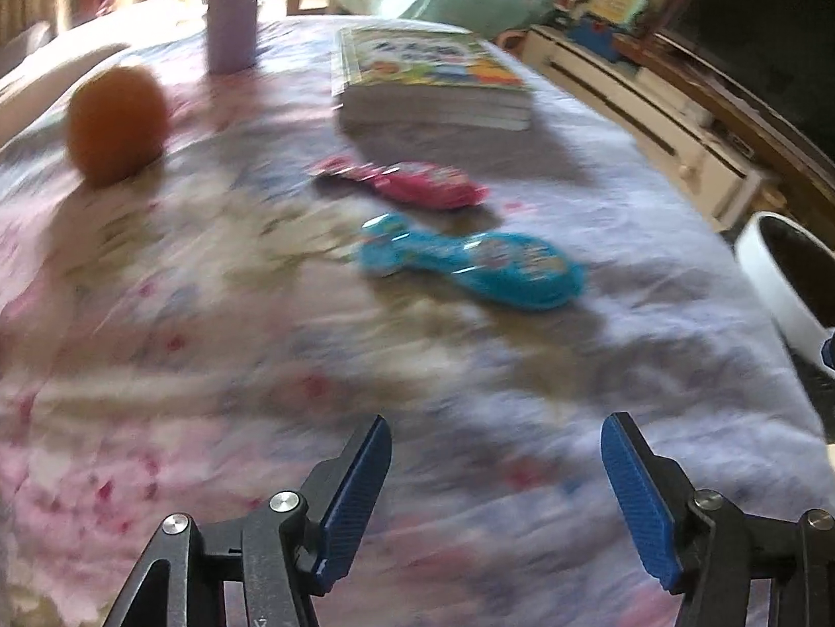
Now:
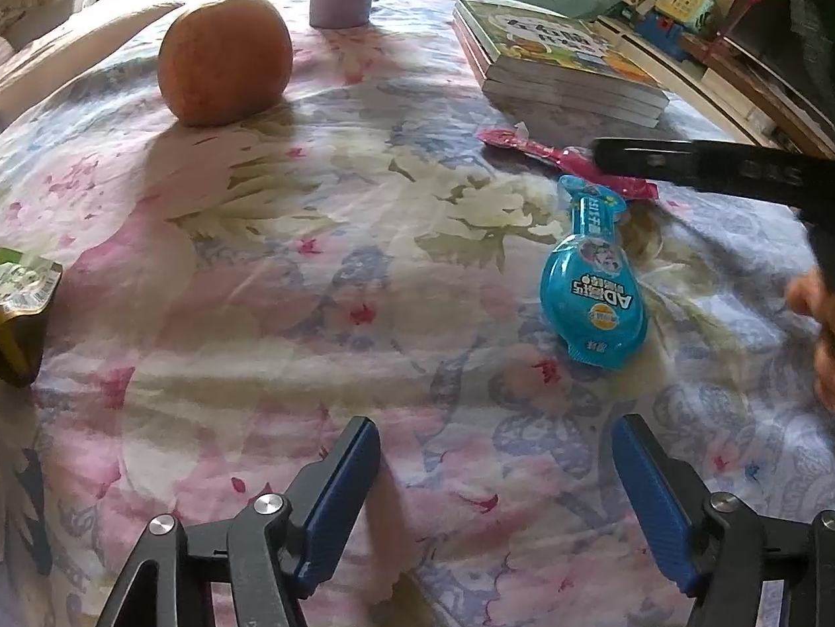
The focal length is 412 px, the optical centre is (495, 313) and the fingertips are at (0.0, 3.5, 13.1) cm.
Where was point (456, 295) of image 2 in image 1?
[245, 321]
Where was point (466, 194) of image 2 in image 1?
[276, 228]
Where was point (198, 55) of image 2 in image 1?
[88, 125]
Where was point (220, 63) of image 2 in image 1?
[104, 131]
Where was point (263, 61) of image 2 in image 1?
[138, 126]
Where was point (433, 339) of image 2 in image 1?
[224, 361]
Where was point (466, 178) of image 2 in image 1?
[281, 212]
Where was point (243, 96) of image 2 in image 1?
[125, 158]
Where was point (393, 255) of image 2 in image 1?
[203, 291]
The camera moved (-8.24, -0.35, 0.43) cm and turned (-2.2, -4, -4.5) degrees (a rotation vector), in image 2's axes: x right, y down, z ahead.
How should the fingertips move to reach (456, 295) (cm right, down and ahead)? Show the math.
Match in image 1: (245, 321)
Lens distortion: too large to triangulate
Depth: about 16.3 cm
Right of the camera = (x - centre x) * depth / focal length = (456 - 495) * 16.3 / 412 = -1.5 cm
Down from the camera = (y - centre y) * depth / focal length = (295 - 313) * 16.3 / 412 = -0.7 cm
From the fingertips = (right, down, depth) - fingertips = (-1.5, -0.7, 16.3) - (0.0, 3.5, 13.1) = (-1.5, -4.2, 3.2) cm
Between the fingers? no
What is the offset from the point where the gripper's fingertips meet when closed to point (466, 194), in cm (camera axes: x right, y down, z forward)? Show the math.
Match in image 1: (276, 228)
Lens distortion: too large to triangulate
Depth: about 20.1 cm
Right of the camera = (x - centre x) * depth / focal length = (466 - 495) * 20.1 / 412 = -1.4 cm
Down from the camera = (y - centre y) * depth / focal length = (194 - 313) * 20.1 / 412 = -5.8 cm
From the fingertips = (right, down, depth) - fingertips = (-1.4, -5.8, 20.1) - (0.0, 3.5, 13.1) = (-1.4, -9.3, 7.0) cm
Between the fingers? no
